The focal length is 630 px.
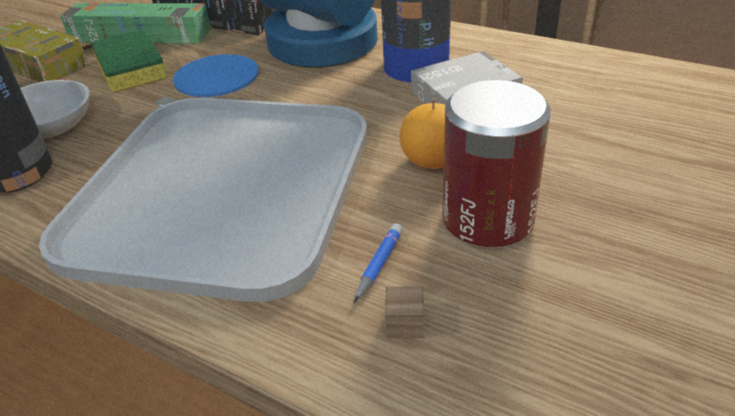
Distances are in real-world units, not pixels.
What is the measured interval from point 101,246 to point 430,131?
288mm

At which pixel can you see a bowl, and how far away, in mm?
[56,105], 694 mm

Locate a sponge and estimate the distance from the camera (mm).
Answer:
(128, 61), 730 mm

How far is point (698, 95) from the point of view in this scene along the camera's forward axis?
650 millimetres

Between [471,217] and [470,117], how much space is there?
8.0cm

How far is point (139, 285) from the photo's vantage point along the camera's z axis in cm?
47.6

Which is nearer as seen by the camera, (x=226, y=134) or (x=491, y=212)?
(x=491, y=212)

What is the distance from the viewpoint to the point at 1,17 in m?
0.929

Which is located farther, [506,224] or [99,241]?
[99,241]

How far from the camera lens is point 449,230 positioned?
50.0 centimetres

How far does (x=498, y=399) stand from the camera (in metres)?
0.387

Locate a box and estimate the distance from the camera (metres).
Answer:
(136, 18), 0.808 metres

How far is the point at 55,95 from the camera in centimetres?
69.5

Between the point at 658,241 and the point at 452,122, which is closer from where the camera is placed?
the point at 452,122

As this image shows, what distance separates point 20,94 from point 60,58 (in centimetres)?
21.9

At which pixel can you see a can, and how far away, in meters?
(493,162), 0.435 meters

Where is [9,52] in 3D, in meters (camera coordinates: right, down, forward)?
(-0.431, -0.187, 0.758)

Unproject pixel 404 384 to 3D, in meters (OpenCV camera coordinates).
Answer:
(0.023, 0.112, 0.399)

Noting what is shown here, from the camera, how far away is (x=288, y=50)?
29.11 inches

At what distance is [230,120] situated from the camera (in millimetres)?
658

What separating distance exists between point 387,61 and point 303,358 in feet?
1.313
